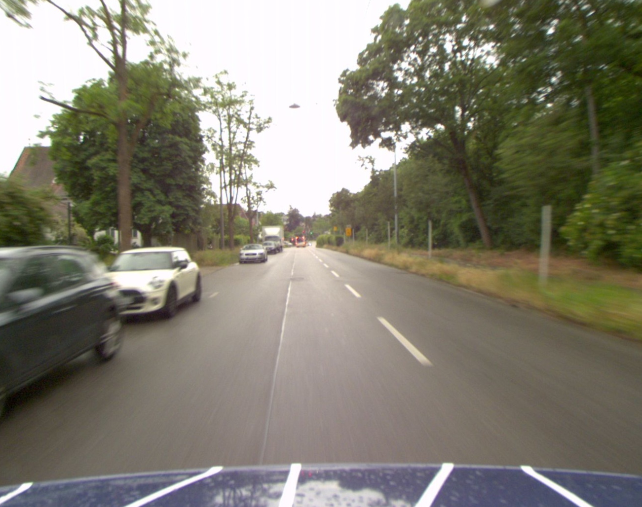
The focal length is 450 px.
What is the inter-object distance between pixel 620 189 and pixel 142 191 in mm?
26147

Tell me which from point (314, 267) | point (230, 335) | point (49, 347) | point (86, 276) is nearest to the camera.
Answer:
point (49, 347)

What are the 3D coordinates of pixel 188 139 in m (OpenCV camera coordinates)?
(-9.97, -8.47, 32.45)

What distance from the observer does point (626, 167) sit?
45.9ft

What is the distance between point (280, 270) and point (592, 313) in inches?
651

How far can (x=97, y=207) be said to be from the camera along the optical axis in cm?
2859

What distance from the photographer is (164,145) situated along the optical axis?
30.3 metres

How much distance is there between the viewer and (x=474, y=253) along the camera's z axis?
2585cm

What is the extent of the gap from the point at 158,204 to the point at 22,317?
27.1m

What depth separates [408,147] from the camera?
3059 centimetres

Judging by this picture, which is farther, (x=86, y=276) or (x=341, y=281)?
(x=341, y=281)

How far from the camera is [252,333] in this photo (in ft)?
25.7

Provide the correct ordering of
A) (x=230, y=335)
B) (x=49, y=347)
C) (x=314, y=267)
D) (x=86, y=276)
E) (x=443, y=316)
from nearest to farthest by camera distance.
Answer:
(x=49, y=347) → (x=86, y=276) → (x=230, y=335) → (x=443, y=316) → (x=314, y=267)

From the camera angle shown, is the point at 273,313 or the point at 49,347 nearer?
the point at 49,347

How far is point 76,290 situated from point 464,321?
21.9 ft

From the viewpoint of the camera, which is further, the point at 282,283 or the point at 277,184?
the point at 277,184

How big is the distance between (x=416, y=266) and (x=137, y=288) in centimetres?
1327

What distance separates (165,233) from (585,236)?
2459 cm

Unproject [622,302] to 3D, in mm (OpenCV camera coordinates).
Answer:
(5336, 850, 8386)

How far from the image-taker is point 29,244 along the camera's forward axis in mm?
14240

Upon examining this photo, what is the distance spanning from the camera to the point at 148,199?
29.1 m

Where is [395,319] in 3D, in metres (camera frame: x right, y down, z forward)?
(1.40, 1.27, 8.92)

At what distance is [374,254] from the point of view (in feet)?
99.6
